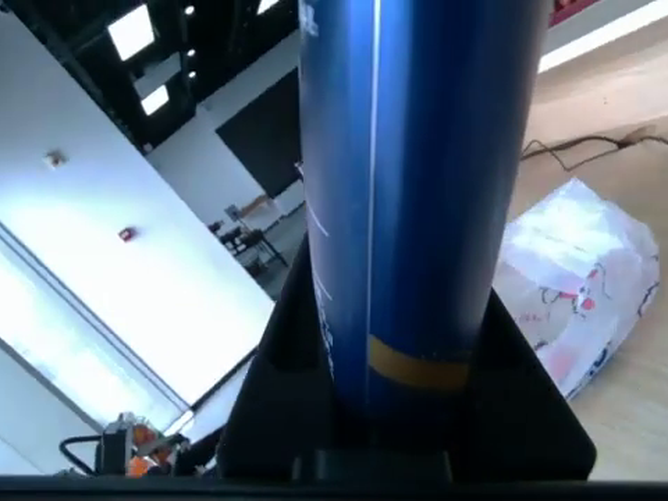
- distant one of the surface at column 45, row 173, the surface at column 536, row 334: the surface at column 45, row 173
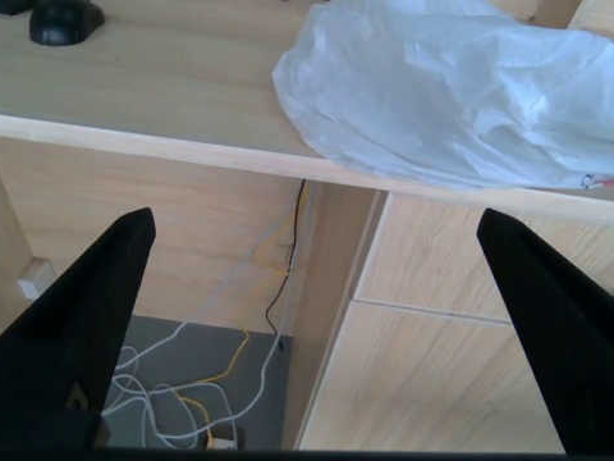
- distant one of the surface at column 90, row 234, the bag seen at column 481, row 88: the surface at column 90, row 234
